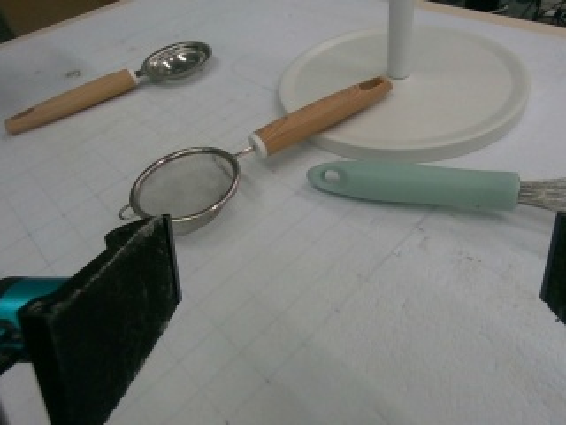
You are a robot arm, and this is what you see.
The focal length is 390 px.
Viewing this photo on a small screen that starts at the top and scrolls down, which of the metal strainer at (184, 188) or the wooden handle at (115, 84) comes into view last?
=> The metal strainer.
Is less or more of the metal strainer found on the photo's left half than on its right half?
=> More.
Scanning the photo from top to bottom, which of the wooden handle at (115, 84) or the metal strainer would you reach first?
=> The wooden handle.
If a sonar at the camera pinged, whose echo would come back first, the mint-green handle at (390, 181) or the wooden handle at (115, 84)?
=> The mint-green handle.
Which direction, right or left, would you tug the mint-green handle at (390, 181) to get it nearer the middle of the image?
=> Left.
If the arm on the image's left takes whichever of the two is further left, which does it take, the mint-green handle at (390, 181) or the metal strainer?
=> The metal strainer.
